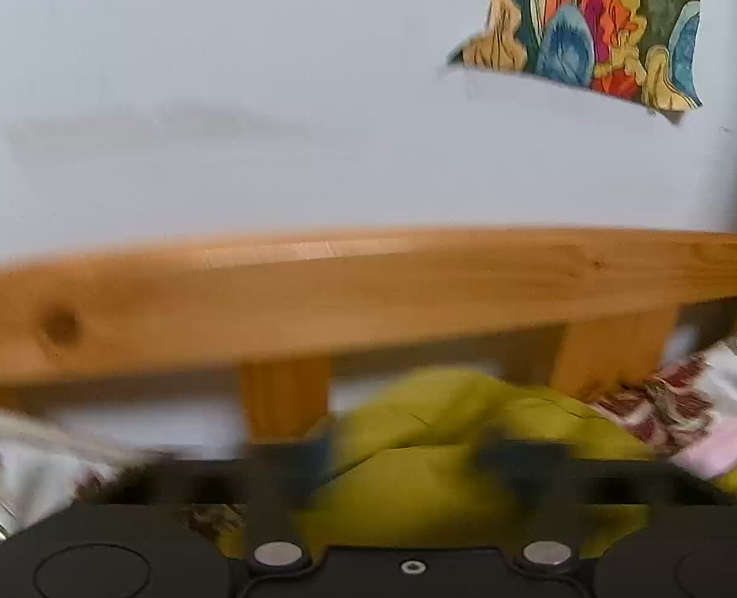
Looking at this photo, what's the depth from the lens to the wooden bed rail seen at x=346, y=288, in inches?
approximately 8.5 inches
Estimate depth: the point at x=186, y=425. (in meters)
approximately 0.243 meters
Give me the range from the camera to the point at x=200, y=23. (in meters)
approximately 0.205 meters
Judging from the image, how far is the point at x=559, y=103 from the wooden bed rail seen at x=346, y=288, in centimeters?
approximately 20.1 centimeters
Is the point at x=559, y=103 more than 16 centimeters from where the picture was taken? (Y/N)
Y
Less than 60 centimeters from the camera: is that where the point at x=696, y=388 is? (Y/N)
Y
